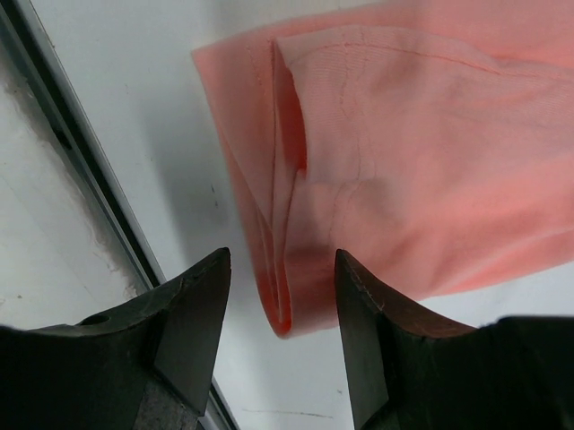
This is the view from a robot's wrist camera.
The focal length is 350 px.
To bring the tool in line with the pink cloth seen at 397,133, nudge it right.
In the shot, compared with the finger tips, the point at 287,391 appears lower.
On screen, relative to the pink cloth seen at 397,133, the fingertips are lower.
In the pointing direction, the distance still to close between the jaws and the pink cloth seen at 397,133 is 25 mm.
